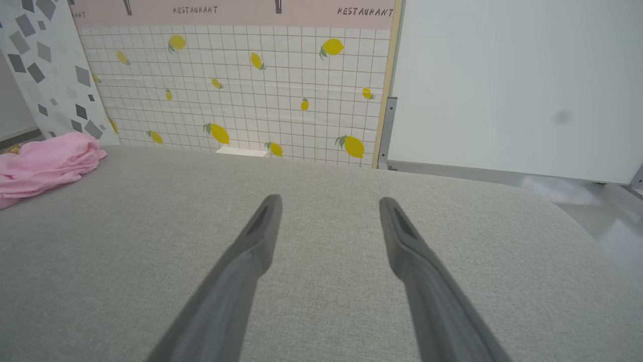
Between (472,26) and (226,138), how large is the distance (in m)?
1.02

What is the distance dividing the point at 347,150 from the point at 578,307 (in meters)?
0.81

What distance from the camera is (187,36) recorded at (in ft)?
2.95

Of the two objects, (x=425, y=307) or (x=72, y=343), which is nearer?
(x=425, y=307)

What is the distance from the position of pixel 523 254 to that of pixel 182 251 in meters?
0.43

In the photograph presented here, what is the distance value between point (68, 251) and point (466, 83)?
114.7 centimetres

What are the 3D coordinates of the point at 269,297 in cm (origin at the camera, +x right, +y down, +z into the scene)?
(-5.3, 12.1, 25.2)

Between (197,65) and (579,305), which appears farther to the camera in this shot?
(197,65)

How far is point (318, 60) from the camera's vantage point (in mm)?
863

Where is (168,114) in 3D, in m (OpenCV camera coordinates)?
(-0.679, -0.286, 1.085)

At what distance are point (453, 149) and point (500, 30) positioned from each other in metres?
0.45

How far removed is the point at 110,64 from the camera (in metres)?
1.01

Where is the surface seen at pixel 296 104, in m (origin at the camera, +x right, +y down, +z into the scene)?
(-0.099, -0.287, 0.954)

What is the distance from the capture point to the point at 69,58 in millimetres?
1030

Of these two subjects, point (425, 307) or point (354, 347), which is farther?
point (354, 347)

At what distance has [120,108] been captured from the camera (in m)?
1.12

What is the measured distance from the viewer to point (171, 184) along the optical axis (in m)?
0.42

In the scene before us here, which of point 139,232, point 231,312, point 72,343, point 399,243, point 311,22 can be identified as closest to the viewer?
point 231,312

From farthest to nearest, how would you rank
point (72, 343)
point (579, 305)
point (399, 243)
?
point (579, 305), point (72, 343), point (399, 243)

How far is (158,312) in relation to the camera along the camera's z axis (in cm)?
23.7

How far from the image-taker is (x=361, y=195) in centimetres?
40.9

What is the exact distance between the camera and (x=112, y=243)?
0.996 feet

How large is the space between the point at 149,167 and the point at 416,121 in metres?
0.93
